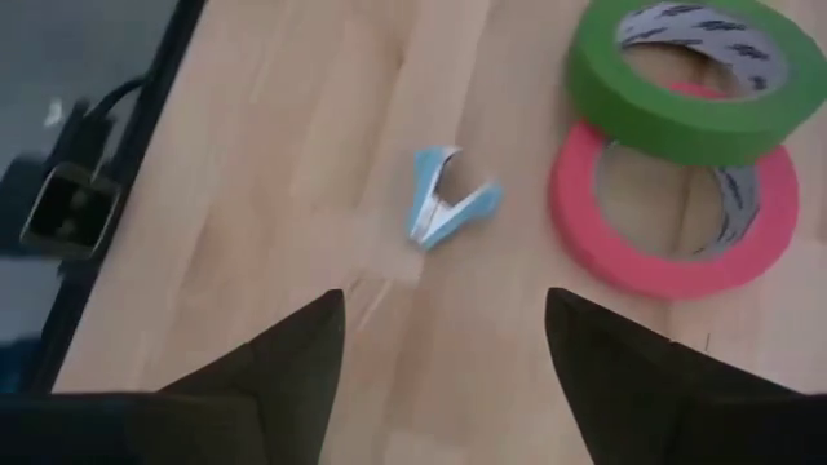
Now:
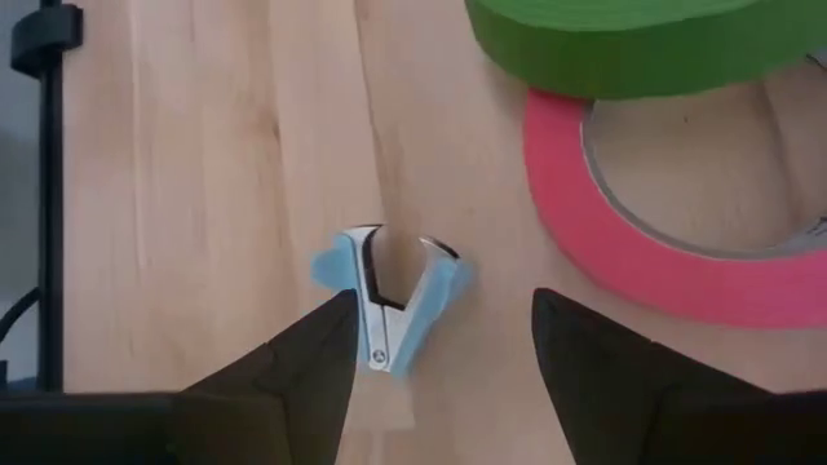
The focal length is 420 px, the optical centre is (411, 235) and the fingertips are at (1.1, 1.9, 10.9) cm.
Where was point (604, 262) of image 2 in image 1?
[583, 230]
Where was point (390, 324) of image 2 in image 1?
[438, 213]
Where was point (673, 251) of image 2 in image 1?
[624, 241]
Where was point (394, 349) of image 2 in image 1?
[431, 230]
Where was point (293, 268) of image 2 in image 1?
[374, 157]
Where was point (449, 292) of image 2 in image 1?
[492, 206]
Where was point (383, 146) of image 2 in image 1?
[467, 102]
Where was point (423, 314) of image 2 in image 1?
[464, 214]
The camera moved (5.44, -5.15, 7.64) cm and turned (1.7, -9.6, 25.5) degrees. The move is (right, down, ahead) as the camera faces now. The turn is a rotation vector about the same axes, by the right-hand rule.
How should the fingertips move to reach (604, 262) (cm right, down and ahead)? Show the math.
Same point in image 1: (583, 230)
Lens distortion: small
Without the rotation = (583, 230) rotated by (-1.7, 9.6, -25.5) degrees = (651, 146)
Parallax in y = 146 - 262 = -116 px
Pixels from centre = 146 - 235 = -89 px
Depth = (focal length * move down - pixels from centre * move ahead) / parallax = (420 * (-5.15) - (-89) * 7.64) / (-116) = (-2163 - (-679.96)) / (-116) = -1483.04 / (-116) = 12.8 cm
Right of the camera = (x - centre x) * depth / focal length = (604 - 411) * 12.8 / 420 = 5.9 cm
Down from the camera = (y - centre y) * depth / focal length = (262 - 235) * 12.8 / 420 = 0.8 cm
From the fingertips = (right, down, depth) - fingertips = (5.9, 0.8, 12.8) - (1.1, 1.9, 10.9) = (4.8, -1.1, 1.9) cm
Between the fingers? no
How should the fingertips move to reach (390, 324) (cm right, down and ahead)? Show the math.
Same point in image 1: (438, 213)
Lens distortion: small
Without the rotation = (438, 213) rotated by (-1.7, 9.6, -25.5) degrees = (498, 199)
Parallax in y = 199 - 324 = -125 px
Pixels from centre = 199 - 235 = -36 px
Depth = (focal length * move down - pixels from centre * move ahead) / parallax = (420 * (-5.15) - (-36) * 7.64) / (-125) = (-2163 - (-275.04)) / (-125) = -1887.96 / (-125) = 15.1 cm
Right of the camera = (x - centre x) * depth / focal length = (390 - 411) * 15.1 / 420 = -0.8 cm
Down from the camera = (y - centre y) * depth / focal length = (324 - 235) * 15.1 / 420 = 3.2 cm
From the fingertips = (right, down, depth) - fingertips = (-0.8, 3.2, 15.1) - (1.1, 1.9, 10.9) = (-1.9, 1.3, 4.2) cm
Between the fingers? no
